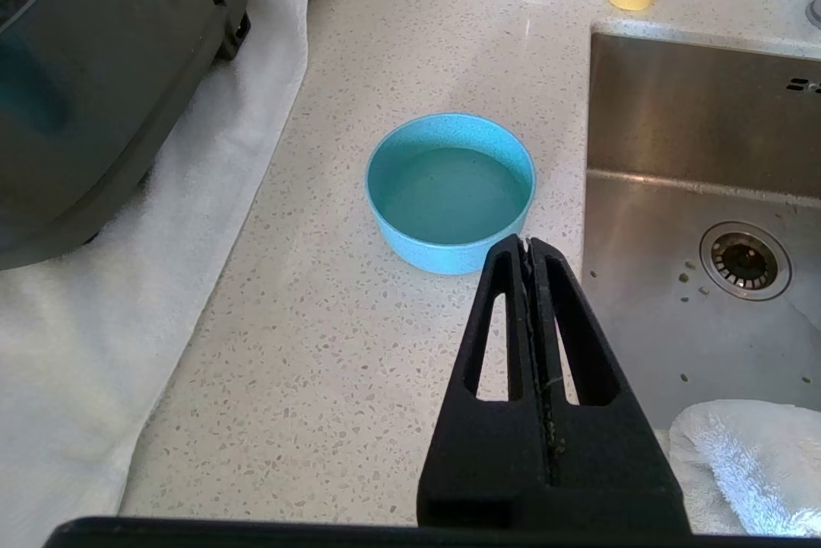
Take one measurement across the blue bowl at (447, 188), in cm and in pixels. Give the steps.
Physical size ≈ 12.0 cm
Edges: (388, 244), (509, 130)
Apparent size = √((509 - 388)² + (244 - 130)²) = 166 px
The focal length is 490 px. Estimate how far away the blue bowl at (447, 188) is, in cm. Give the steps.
Depth = focal length · physical size / apparent size = 490 · 12.0 / 166 = 35.4 cm
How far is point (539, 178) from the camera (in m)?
0.39
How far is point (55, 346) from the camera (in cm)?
31.1
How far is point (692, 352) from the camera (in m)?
0.49
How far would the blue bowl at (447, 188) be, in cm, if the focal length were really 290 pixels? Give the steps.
Depth = focal length · physical size / apparent size = 290 · 12.0 / 166 = 21.0 cm
